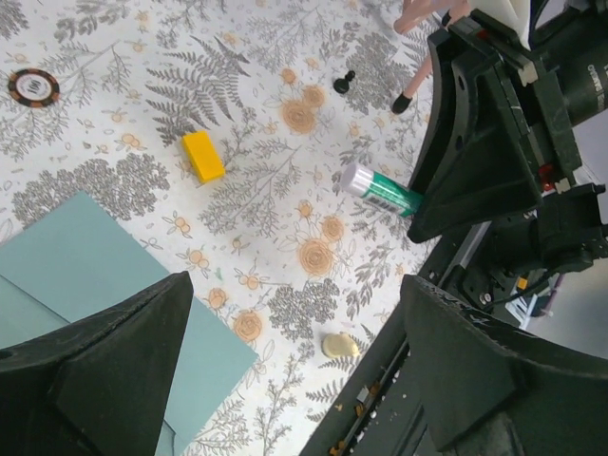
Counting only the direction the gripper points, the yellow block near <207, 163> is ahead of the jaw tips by 233 millimetres.
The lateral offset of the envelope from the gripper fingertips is 189 millimetres to the left.
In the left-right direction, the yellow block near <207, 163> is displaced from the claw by 91 millimetres to the left.
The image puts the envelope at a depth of 341 millimetres.
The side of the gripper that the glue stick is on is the right.
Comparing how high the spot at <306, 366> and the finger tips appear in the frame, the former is lower.
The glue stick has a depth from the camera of 249 millimetres.
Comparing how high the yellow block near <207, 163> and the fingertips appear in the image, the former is higher.
